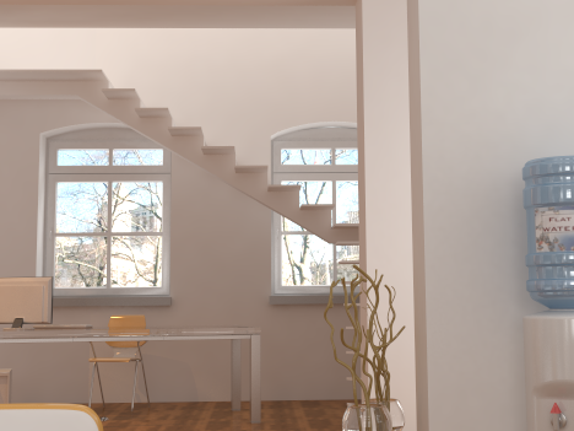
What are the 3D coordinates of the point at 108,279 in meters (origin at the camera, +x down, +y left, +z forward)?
(0.64, 1.80, 11.10)

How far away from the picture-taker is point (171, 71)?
10.9 meters

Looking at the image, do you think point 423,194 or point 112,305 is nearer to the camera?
point 423,194

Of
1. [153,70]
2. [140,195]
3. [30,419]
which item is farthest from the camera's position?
[140,195]

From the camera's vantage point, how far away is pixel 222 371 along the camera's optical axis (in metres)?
10.7

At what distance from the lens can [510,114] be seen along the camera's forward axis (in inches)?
177

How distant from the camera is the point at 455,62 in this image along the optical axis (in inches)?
177

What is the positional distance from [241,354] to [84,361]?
151cm

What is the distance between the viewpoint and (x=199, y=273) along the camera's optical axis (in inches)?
425

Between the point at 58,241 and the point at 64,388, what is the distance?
2640mm

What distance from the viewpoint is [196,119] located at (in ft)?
35.8

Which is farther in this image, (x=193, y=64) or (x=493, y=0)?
(x=193, y=64)

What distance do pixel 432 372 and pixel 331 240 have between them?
5790 millimetres

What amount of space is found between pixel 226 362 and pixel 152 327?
5.55 feet

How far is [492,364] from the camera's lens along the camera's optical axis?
4404 mm

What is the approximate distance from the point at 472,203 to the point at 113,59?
7.11 metres

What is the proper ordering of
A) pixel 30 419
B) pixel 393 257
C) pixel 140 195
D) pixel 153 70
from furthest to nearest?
pixel 140 195 > pixel 153 70 > pixel 393 257 > pixel 30 419

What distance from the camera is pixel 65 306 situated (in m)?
10.7

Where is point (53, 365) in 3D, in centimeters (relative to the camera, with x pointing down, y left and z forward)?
(143, 225, 1069)

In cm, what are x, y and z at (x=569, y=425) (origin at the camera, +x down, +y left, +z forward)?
(76, -103, 401)

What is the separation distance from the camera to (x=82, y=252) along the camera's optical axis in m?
12.9

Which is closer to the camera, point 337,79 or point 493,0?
point 493,0

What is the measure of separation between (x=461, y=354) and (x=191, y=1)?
3.85m
